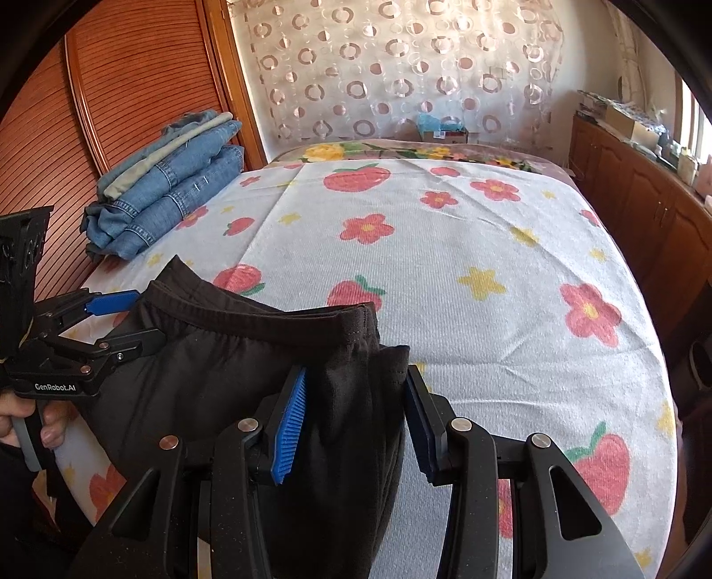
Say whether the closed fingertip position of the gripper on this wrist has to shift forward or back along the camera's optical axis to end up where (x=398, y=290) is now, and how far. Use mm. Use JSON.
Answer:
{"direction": "forward", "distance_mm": 47}

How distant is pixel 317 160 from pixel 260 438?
130.3 centimetres

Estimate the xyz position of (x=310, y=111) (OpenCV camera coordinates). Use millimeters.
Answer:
(-322, -1498, 1751)

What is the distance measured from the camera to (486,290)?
0.165 meters

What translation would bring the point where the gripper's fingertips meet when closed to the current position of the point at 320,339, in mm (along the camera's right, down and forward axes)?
(-17, -21, 4)

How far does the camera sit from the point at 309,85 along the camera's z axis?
62.22 inches

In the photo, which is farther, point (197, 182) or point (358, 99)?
point (358, 99)

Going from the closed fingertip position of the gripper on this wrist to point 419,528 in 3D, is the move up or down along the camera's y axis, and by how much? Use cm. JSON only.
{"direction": "down", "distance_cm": 5.5}

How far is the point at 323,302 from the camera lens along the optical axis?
0.179 metres

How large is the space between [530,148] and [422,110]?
0.818 meters

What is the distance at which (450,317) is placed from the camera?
0.513 feet

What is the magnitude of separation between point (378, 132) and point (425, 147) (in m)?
0.852

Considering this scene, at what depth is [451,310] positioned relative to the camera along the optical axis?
0.523 feet

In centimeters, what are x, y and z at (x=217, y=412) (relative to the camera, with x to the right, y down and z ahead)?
(-7.0, 5.5, 12.5)

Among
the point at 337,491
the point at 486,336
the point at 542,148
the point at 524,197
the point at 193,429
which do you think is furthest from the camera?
the point at 542,148

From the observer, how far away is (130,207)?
255 millimetres

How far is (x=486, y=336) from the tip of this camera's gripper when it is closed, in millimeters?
77

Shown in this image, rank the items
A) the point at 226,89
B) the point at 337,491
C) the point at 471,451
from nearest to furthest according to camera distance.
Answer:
the point at 471,451 → the point at 337,491 → the point at 226,89

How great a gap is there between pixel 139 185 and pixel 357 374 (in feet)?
1.201

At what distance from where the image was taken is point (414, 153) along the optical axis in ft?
3.560

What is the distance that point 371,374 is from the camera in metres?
0.121

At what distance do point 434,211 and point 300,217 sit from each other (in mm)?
129

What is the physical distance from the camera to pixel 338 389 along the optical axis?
0.116 meters

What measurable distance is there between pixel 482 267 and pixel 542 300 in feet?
0.163

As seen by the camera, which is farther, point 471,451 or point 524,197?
point 524,197

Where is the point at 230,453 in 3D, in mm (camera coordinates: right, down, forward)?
(-33, 39, 62)

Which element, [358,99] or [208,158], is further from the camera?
[358,99]
